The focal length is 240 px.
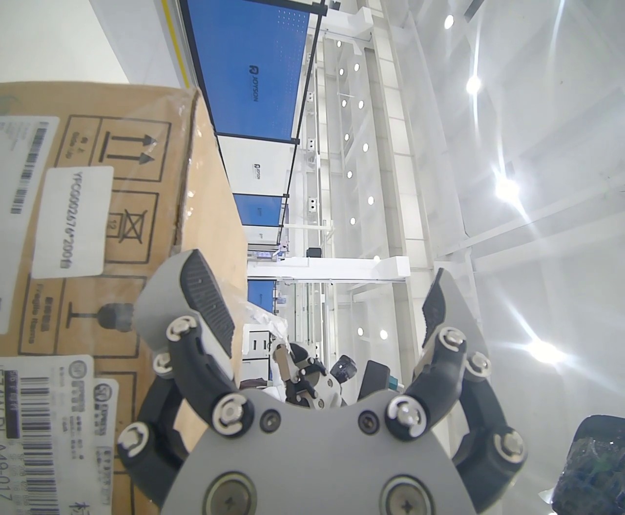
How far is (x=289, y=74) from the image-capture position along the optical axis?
2106 mm

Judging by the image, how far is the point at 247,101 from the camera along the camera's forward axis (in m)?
2.338

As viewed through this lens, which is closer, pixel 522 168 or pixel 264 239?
pixel 522 168

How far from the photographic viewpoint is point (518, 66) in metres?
2.830

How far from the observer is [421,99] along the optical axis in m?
4.600

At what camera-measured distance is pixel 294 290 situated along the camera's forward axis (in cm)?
704.9

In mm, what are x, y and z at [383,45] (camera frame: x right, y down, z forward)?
(1515, -5007, 5248)

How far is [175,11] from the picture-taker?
1.572 meters

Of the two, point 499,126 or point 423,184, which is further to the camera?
point 423,184

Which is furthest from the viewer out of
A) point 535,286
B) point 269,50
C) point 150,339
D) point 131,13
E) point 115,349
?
point 535,286

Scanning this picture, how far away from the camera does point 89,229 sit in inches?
5.12

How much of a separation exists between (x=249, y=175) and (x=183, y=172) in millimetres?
3581

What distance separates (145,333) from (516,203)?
4.070 meters

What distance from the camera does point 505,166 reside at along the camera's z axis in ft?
10.343

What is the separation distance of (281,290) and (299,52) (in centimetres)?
595.4

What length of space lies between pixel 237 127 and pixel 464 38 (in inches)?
162.58

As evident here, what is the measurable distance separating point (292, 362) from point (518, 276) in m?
3.755

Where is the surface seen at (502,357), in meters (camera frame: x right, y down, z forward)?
(2.536, 1.385, 3.099)

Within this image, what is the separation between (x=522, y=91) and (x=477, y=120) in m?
0.712

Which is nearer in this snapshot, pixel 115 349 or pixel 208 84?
pixel 115 349

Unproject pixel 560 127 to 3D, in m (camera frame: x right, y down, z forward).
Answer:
(2.824, -1.527, 2.445)

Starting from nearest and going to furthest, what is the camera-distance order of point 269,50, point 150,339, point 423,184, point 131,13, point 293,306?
point 150,339 → point 131,13 → point 269,50 → point 423,184 → point 293,306

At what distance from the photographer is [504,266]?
3.169 metres
